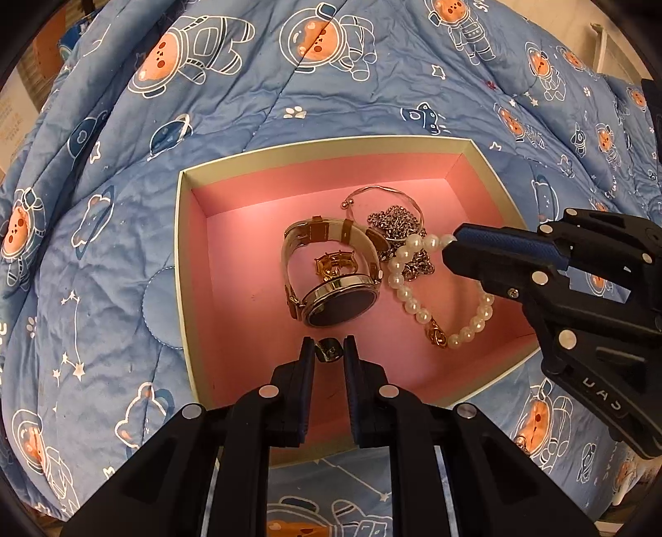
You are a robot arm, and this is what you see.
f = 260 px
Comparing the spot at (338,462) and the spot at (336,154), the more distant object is the spot at (336,154).
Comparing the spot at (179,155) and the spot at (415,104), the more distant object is the spot at (415,104).
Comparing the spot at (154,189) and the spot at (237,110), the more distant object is the spot at (237,110).
